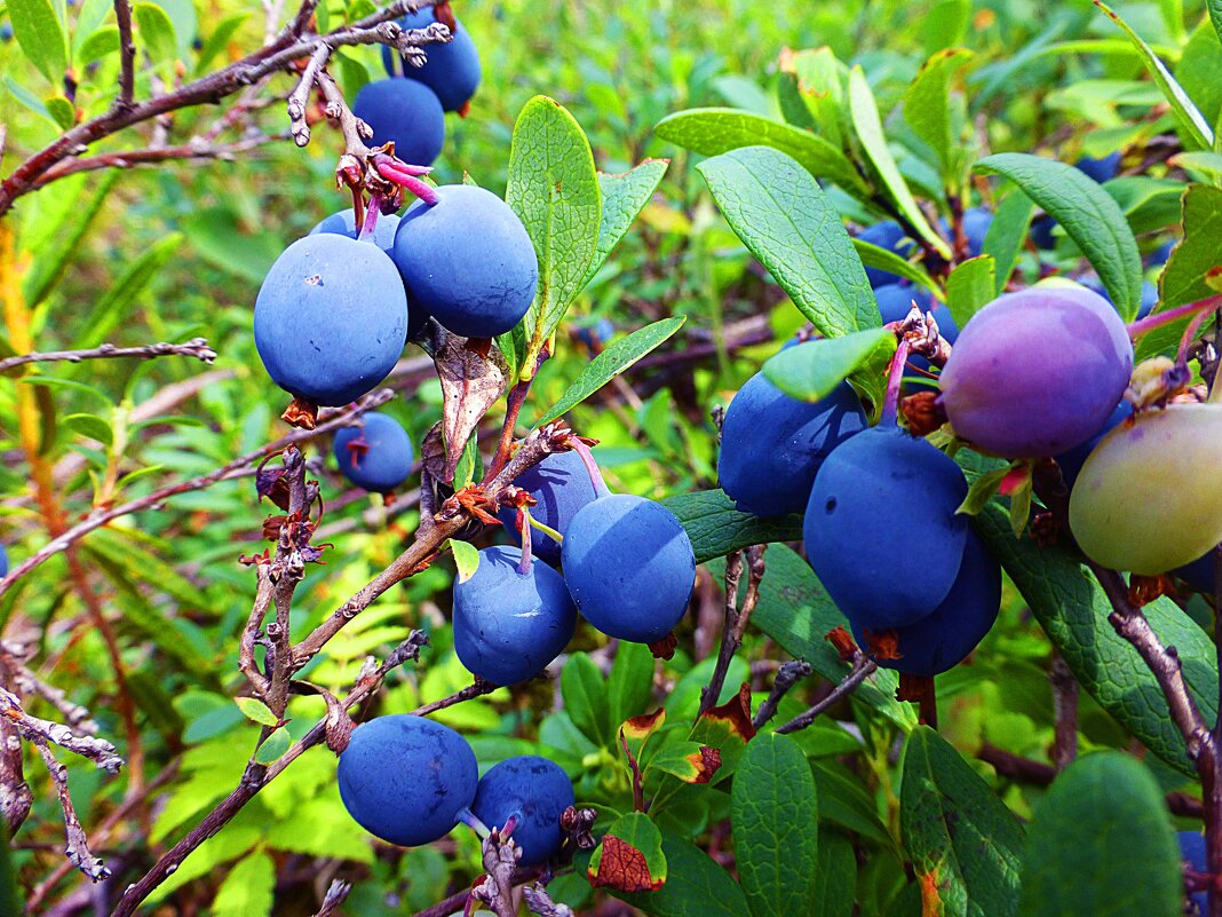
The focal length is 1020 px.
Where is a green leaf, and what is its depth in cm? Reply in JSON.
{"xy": [554, 211], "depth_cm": 7.2}
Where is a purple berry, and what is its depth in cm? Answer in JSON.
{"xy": [1038, 371], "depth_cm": 5.3}
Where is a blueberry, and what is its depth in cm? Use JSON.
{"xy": [887, 527], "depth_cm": 5.5}
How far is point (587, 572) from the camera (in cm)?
6.5
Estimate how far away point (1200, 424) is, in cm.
5.4
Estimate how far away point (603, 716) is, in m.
0.10
